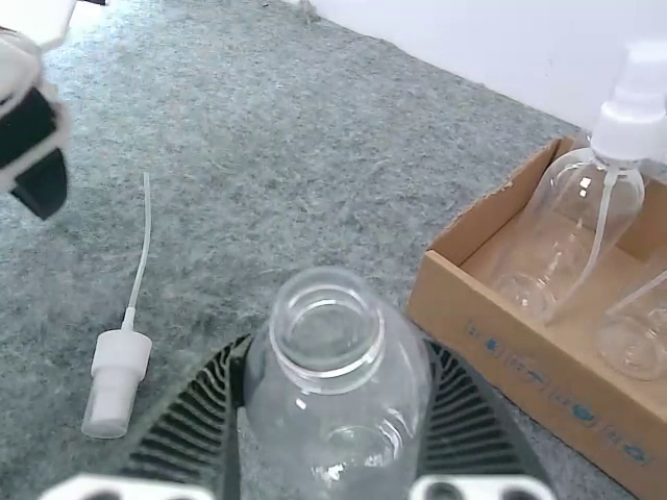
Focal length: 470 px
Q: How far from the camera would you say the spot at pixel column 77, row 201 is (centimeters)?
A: 29.2 centimetres
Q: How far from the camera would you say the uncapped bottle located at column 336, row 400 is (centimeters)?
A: 10.9 centimetres
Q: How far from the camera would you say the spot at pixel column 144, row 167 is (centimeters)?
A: 32.1 centimetres
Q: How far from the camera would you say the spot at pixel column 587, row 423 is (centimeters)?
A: 20.1 centimetres
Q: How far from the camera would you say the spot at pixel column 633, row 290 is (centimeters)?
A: 28.9 centimetres
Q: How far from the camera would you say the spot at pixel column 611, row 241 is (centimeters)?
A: 21.9 centimetres
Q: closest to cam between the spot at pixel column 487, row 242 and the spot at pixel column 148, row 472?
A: the spot at pixel column 148, row 472
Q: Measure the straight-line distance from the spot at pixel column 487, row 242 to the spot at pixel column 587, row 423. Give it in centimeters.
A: 13.1 centimetres
